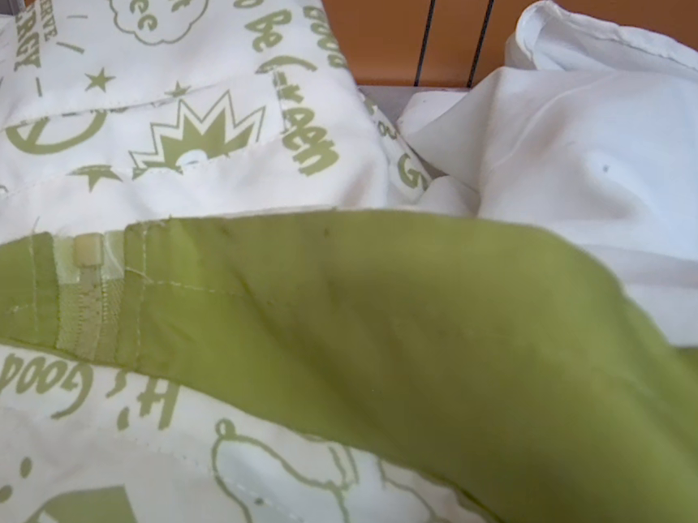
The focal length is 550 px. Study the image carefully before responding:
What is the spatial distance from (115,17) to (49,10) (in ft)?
0.09

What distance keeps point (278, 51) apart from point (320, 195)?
5.0 centimetres

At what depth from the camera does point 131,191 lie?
0.15 m

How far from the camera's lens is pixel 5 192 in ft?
0.48

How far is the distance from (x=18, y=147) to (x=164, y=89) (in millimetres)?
49

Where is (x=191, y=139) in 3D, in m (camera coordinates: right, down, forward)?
(-0.046, -0.033, 0.156)

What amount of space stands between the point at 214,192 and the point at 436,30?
1.121 ft

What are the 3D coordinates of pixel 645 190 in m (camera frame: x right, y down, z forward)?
(0.067, -0.015, 0.160)

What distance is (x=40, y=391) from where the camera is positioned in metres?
0.11

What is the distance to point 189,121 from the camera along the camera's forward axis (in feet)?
0.52

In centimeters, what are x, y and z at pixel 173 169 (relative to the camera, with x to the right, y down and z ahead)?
(-5.0, -2.5, 15.1)

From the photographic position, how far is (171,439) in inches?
3.94

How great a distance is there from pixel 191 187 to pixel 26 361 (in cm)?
6.3

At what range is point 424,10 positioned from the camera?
439 millimetres

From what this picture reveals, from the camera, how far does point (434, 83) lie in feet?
1.54

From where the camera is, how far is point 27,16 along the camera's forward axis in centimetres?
18.2

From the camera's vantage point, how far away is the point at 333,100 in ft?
0.53
